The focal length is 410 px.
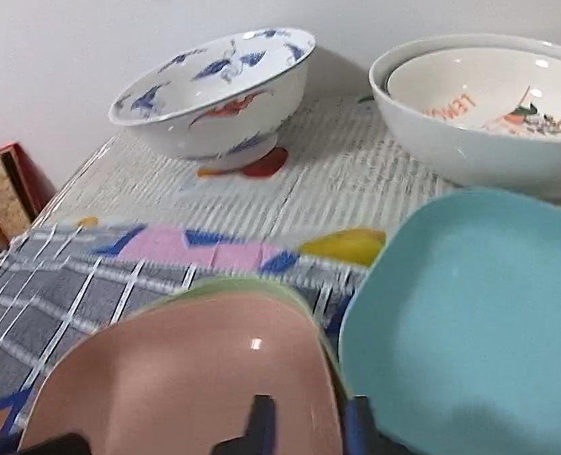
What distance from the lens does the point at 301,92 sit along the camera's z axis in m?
0.32

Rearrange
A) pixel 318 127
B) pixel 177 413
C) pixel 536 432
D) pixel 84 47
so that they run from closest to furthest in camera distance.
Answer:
pixel 536 432
pixel 177 413
pixel 318 127
pixel 84 47

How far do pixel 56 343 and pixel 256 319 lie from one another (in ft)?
0.51

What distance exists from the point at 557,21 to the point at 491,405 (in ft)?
1.09

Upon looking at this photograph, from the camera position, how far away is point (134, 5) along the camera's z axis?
0.42 m

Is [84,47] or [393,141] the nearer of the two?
[393,141]

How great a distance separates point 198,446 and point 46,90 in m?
0.60

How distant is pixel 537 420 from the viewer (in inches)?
5.35

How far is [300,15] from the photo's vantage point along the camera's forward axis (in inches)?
14.68

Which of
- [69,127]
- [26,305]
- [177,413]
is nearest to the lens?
[177,413]

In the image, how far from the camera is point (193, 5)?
399mm

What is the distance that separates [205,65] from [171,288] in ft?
0.86

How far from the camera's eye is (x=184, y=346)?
0.647 ft

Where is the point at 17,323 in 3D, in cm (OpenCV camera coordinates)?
(-19.2, 5.9, 25.0)

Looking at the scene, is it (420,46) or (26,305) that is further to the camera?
(420,46)

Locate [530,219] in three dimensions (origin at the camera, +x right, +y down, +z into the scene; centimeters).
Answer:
(13.0, -0.9, 18.9)

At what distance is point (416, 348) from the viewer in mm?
178

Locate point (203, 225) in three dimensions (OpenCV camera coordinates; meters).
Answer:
(-0.056, -0.003, 0.301)

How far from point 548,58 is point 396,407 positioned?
0.31 m

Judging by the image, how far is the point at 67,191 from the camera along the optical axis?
431 mm

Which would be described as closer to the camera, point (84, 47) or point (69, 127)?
point (84, 47)

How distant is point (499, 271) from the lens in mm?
192

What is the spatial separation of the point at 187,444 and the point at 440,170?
20.5 cm
